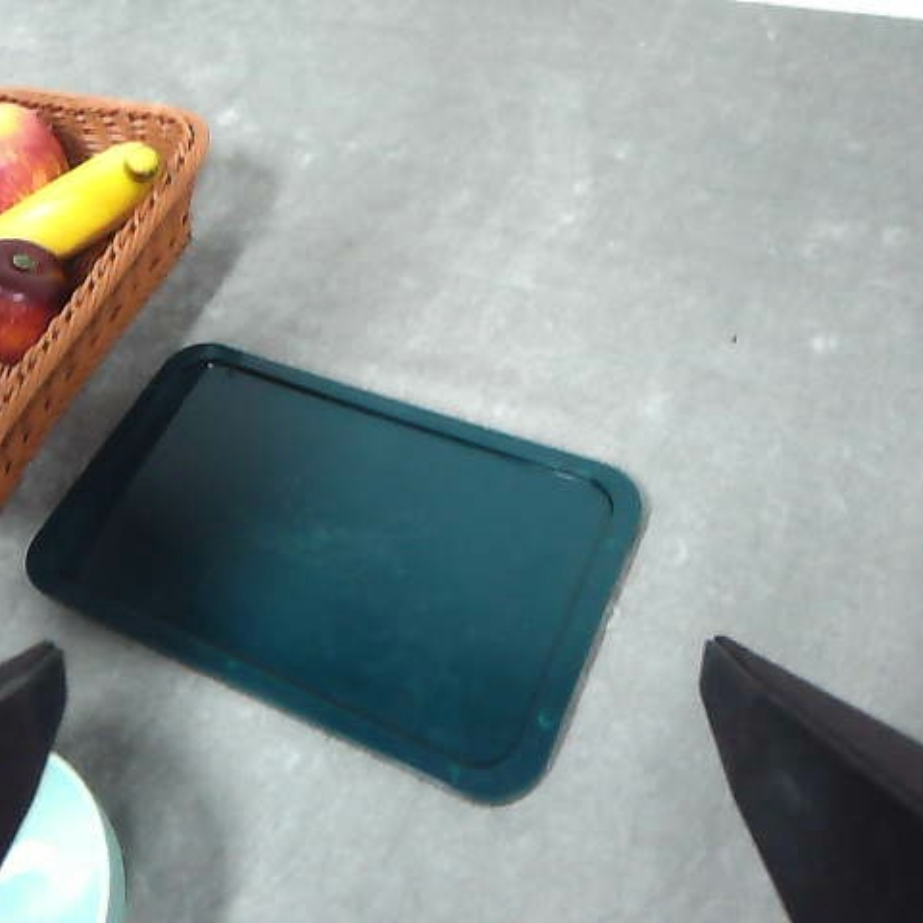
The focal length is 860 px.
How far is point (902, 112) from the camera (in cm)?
50.8
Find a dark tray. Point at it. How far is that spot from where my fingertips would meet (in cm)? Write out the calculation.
Where the fingertips would meet: pixel (389, 667), depth: about 12.3 cm
Dark tray: pixel (350, 558), depth: about 40.4 cm
Forward = object depth - fingertip depth = 40.4 - 12.3 = 28.1 cm
Right of the fingertips: about -1.6 cm
Down from the fingertips: about 1.7 cm
Straight-line distance = sqrt(forward^2 + right^2 + down^2) = sqrt(28.1^2 + (-1.6)^2 + 1.7^2) = 28.2 cm
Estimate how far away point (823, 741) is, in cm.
9.2
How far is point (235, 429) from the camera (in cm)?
45.7
